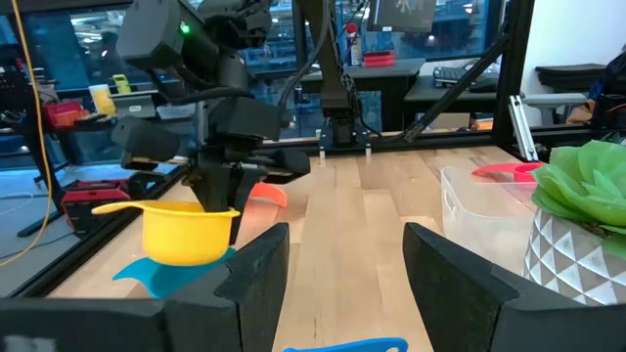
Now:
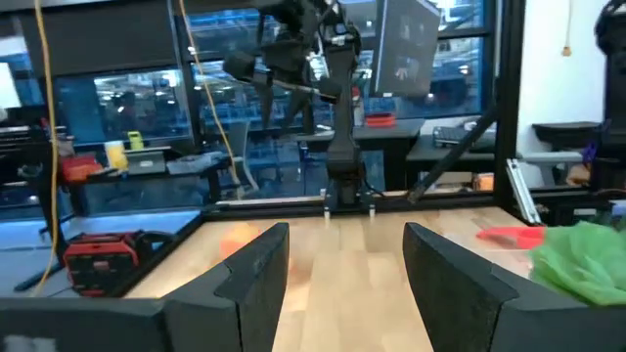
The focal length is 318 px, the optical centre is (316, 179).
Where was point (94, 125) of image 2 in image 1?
[76, 70]
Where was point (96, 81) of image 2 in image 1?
[73, 21]
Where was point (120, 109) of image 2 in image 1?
[103, 52]
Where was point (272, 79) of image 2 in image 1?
moved
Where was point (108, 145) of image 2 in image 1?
[93, 89]
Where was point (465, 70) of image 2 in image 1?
[469, 9]
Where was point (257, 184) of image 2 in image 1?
hidden
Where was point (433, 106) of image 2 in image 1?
[434, 48]
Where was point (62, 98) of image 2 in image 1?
[38, 41]
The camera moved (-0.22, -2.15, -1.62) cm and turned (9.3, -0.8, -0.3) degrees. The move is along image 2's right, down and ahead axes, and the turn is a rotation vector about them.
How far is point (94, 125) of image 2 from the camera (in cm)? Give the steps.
Same point in image 1: (76, 70)
Lens distortion: small
With the camera's turn undone = (76, 70) rotated by (-9.3, 0.8, 0.3) degrees = (93, 125)
Shift in x = 93 − 94 = -1 px, too small to triangulate
Depth ≈ 356.2 cm
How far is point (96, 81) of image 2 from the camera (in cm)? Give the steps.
Same point in image 1: (73, 21)
Lens distortion: small
With the camera's turn undone = (73, 21) rotated by (-9.3, 0.8, 0.3) degrees = (96, 81)
Shift in x = 96 − 96 = 0 px, too small to triangulate
Depth ≈ 345.7 cm
